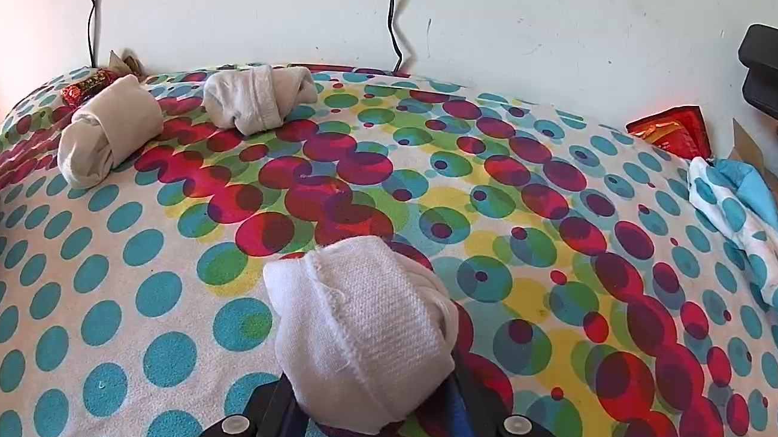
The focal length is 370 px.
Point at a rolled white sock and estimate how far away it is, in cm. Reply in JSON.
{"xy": [360, 330], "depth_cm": 8.5}
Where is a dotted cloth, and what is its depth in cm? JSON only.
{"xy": [78, 334], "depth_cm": 12.5}
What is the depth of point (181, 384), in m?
0.117
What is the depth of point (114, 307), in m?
0.135
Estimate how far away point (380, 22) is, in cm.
24.1
